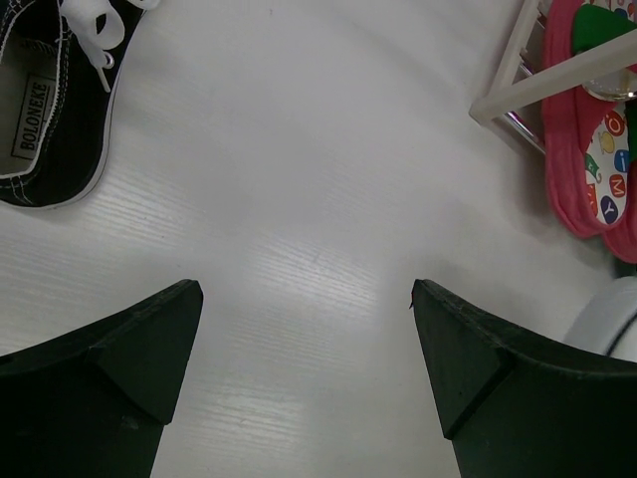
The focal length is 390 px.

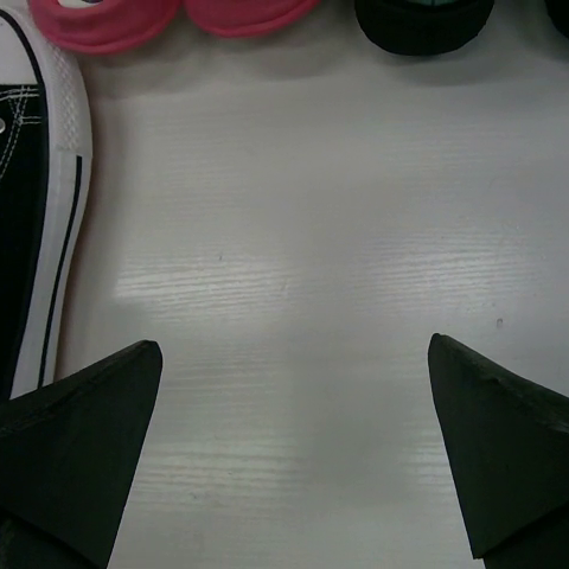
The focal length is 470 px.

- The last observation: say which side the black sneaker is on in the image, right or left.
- Right
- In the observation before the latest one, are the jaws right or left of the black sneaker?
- Right
